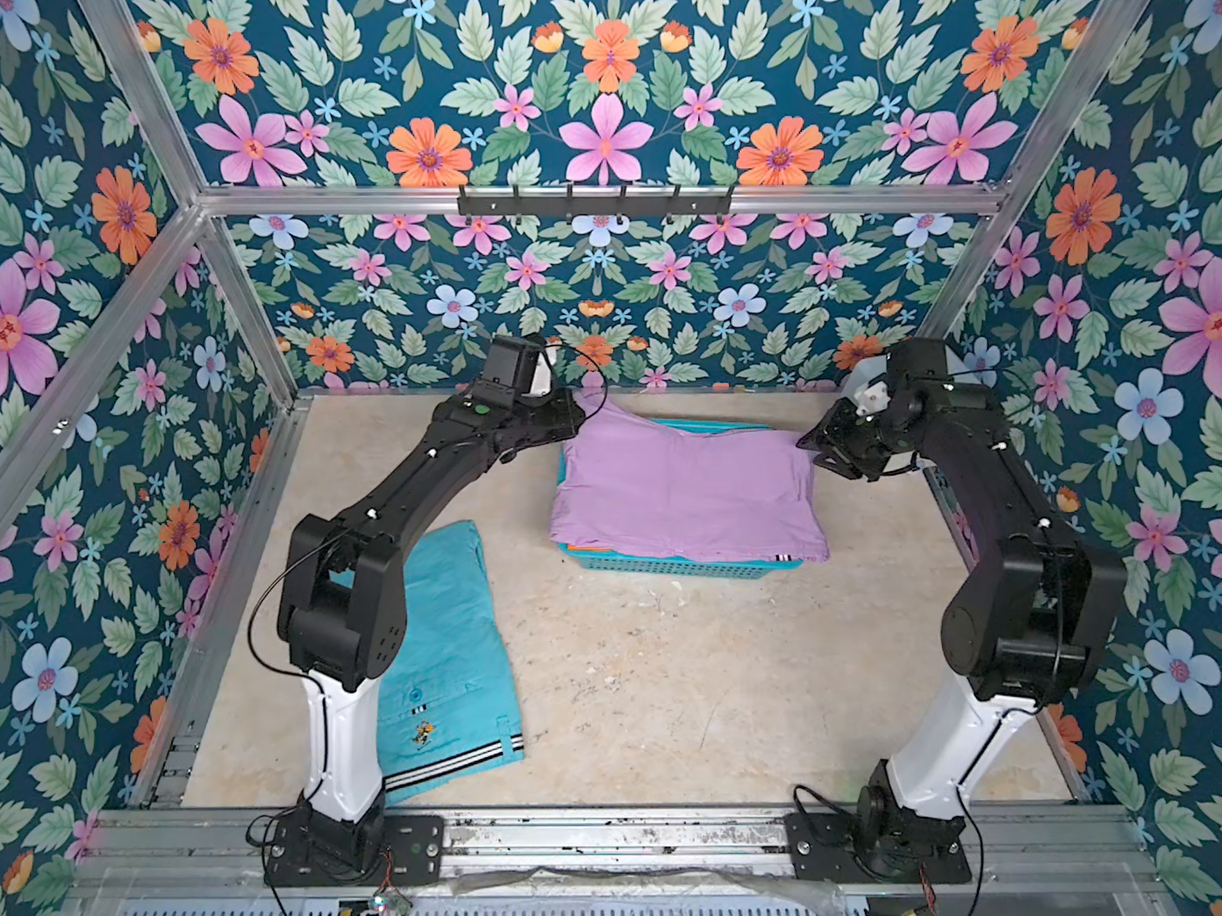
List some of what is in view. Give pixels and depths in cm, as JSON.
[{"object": "black hook rail", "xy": [516, 205], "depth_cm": 94.7}]
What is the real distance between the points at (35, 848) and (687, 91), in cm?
117.3
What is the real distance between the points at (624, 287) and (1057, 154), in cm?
62.5
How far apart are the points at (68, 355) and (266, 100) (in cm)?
41.3
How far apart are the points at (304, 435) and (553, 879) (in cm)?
81.7
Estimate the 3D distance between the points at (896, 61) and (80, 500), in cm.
114.6
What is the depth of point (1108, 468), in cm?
80.9
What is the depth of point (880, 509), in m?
1.08
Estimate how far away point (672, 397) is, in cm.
124.0
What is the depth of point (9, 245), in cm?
65.9
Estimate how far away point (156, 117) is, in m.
0.84
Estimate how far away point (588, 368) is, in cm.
123.7
